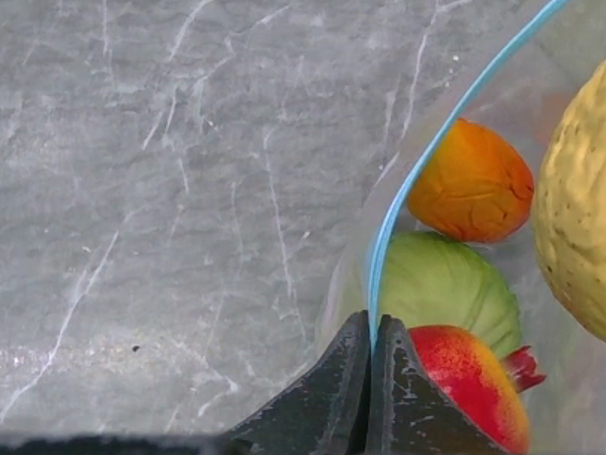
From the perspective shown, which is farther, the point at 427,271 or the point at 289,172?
the point at 289,172

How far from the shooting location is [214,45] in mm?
397

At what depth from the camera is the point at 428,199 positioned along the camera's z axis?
0.912ft

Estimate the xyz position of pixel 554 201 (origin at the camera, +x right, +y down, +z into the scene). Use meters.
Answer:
(0.052, -0.005, 0.127)

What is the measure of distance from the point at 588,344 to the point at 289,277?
0.627 ft

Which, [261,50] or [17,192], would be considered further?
[261,50]

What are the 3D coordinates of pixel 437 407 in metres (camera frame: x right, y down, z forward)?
(0.019, 0.026, 0.089)

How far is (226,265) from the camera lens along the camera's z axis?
36.4cm

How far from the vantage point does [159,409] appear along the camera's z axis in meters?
0.341

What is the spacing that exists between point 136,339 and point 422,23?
262 millimetres

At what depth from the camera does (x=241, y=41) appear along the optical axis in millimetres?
400

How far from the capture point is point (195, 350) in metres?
0.351

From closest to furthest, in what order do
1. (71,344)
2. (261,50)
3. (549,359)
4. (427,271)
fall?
(427,271)
(71,344)
(549,359)
(261,50)

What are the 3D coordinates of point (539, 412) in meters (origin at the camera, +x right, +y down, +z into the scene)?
(0.141, 0.110, 0.365)

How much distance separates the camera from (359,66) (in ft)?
1.335

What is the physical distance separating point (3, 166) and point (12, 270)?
2.17 inches

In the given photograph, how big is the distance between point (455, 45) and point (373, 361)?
352mm

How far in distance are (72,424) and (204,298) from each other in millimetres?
87

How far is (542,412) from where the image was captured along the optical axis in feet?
1.199

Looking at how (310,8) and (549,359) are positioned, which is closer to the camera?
(549,359)

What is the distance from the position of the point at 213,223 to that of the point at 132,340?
0.245 feet

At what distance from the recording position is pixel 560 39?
16.66 inches

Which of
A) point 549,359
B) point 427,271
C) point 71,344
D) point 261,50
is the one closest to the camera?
point 427,271
